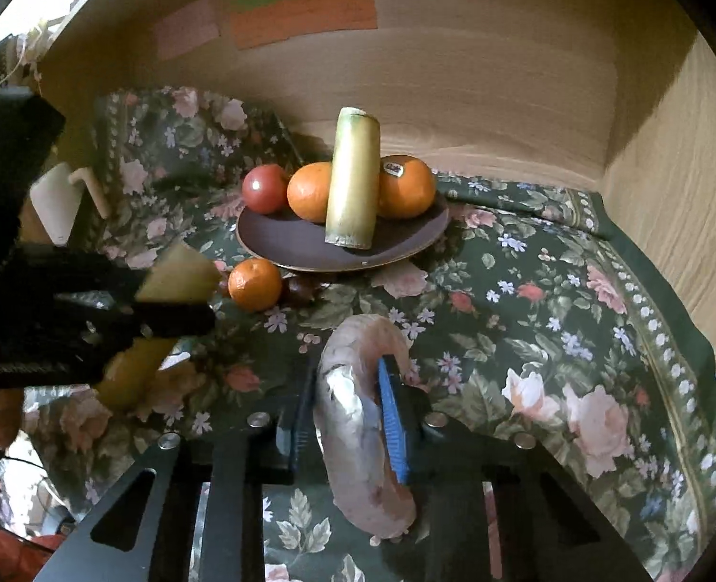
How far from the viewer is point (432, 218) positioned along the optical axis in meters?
0.245

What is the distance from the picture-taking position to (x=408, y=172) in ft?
0.729

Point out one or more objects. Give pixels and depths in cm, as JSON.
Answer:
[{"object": "yellowish-green cut cane segment", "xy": [354, 177], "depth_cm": 20.7}, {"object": "light wooden alcove", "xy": [495, 96], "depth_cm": 27.1}, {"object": "red apple", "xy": [265, 188], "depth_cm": 24.9}, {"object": "small loose mandarin", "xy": [254, 283], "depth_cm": 17.7}, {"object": "dark red-brown round fruit", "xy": [302, 289], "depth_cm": 20.4}, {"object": "dark green floral tablecloth", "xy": [566, 311], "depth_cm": 17.9}]

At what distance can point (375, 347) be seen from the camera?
0.126m

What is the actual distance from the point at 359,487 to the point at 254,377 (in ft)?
0.311

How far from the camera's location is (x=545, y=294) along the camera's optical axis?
195 millimetres

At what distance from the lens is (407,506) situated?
8.8 cm

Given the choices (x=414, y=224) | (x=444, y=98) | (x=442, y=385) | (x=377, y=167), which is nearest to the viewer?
(x=442, y=385)

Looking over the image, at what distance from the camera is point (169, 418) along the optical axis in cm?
12.8

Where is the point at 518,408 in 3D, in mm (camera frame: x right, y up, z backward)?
(83, -59, -125)

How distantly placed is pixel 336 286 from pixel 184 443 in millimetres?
153

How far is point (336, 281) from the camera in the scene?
21.0 cm

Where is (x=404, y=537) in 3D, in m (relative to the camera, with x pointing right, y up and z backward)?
(0.021, -0.101, -0.088)

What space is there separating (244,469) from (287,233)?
224mm

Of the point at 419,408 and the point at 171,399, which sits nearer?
the point at 419,408

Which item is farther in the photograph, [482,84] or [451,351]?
[482,84]

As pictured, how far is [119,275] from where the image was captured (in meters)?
0.123

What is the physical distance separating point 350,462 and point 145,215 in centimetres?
40.4
